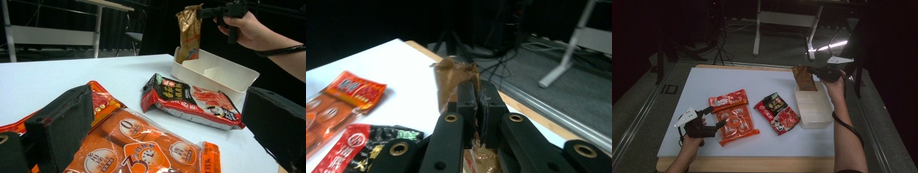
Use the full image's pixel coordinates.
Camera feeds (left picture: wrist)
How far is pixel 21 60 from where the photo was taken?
1.542 m

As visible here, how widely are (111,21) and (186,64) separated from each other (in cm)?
205.2

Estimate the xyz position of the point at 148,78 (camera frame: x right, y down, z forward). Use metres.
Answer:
(-0.011, -0.021, 0.443)

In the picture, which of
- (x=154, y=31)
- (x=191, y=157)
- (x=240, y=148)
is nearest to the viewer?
(x=191, y=157)

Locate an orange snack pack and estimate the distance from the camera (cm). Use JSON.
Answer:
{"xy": [142, 144], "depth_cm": 20.3}

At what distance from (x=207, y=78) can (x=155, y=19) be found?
1.223 meters

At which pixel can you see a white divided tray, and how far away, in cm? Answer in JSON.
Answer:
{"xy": [220, 74], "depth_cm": 52.8}

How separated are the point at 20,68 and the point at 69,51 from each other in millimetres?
1915

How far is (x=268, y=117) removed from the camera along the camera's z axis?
73 mm

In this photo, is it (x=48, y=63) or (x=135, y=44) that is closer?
(x=48, y=63)

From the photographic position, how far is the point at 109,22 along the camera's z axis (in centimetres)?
222.3

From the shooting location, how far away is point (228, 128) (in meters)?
0.302

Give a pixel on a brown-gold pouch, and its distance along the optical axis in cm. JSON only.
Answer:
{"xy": [189, 32], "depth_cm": 45.2}

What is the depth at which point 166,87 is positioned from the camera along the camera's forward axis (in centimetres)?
39.0

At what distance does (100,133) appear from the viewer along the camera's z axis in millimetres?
204

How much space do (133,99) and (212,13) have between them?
321 mm

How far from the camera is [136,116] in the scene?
257 mm

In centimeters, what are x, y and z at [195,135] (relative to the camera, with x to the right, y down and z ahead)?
(7.6, 8.8, 27.8)

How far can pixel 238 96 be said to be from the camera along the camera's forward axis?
395 millimetres

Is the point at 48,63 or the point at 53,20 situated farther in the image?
the point at 53,20
